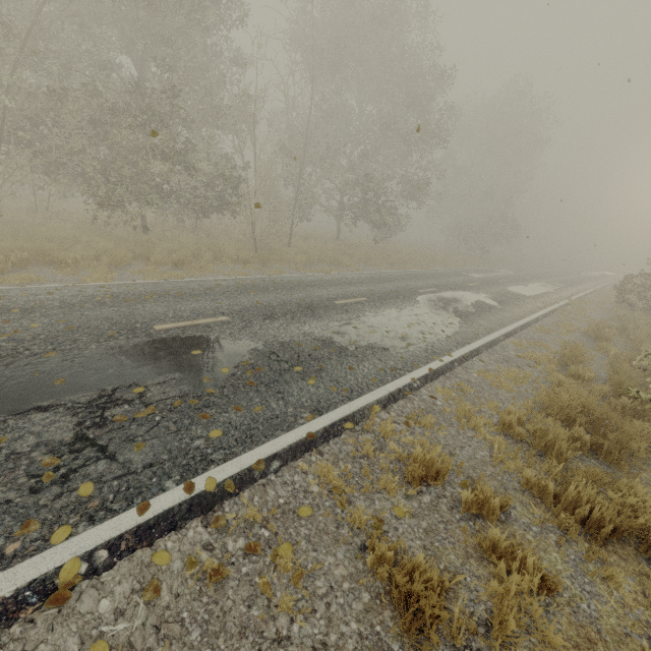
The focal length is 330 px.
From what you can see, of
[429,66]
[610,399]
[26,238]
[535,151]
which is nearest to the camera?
[610,399]

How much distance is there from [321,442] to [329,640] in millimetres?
1973

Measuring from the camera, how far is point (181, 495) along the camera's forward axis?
3.03m

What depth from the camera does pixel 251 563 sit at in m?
2.72

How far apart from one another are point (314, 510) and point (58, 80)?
18.2 meters

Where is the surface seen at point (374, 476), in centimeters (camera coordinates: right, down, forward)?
(56, 172, 371)

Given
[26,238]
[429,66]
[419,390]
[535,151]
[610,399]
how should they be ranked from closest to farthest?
[419,390]
[610,399]
[26,238]
[429,66]
[535,151]

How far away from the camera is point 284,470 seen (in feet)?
12.0

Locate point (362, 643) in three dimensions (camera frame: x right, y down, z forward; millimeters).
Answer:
(266, 2279, 2334)

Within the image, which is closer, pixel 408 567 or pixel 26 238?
pixel 408 567

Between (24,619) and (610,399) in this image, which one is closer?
(24,619)

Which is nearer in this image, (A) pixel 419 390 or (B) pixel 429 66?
(A) pixel 419 390

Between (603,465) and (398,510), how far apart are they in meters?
3.54

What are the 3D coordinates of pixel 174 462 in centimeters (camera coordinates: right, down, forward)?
(-155, 141, 335)

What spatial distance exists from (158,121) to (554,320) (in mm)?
16986

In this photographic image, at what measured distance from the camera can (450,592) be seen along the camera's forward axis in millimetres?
2754

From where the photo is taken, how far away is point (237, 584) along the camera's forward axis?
2.56m

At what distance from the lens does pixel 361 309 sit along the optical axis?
30.6 ft

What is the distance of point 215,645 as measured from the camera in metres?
2.20

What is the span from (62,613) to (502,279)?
23.5 meters

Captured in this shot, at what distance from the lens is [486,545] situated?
10.1ft

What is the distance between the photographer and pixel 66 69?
40.2 feet

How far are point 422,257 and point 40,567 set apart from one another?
2523 centimetres
